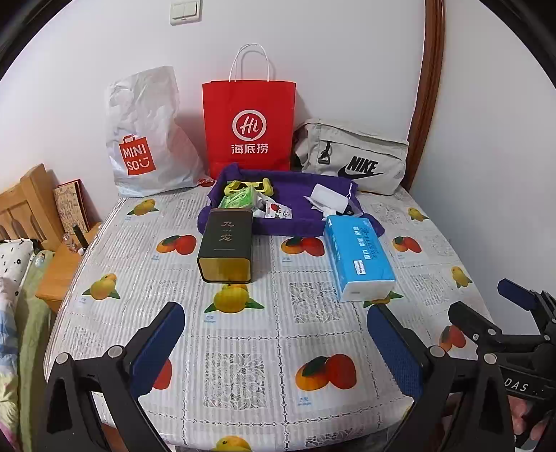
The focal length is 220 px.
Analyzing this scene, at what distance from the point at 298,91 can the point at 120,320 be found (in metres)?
0.714

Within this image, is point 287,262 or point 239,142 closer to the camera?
point 287,262

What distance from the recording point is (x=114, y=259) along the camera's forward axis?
352 mm

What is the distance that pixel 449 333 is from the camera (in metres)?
0.269

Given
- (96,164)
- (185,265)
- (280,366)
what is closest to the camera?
(280,366)

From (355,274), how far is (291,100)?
438mm

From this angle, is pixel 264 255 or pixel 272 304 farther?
pixel 264 255

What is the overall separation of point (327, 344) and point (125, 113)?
23.03 inches

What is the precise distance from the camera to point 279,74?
1.777 ft

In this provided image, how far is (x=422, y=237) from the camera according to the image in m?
0.476

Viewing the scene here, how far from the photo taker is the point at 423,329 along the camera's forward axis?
283 millimetres

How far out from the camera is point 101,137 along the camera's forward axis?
52.2 cm

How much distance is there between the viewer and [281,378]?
231mm

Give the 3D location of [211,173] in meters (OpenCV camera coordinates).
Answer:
(-0.189, -0.150, 0.595)

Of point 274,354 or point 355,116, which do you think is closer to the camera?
point 274,354

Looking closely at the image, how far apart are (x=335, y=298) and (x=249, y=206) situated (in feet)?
0.750

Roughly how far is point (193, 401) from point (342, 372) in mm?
199

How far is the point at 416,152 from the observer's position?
2.311 ft

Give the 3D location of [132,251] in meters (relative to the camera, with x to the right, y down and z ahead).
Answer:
(-0.292, 0.047, 0.372)

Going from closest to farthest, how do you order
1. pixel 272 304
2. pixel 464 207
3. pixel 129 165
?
pixel 272 304 < pixel 129 165 < pixel 464 207

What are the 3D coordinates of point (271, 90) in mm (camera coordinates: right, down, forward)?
(-15, -334, 468)

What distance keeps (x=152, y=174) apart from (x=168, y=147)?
0.081m

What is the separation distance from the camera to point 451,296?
0.333 m
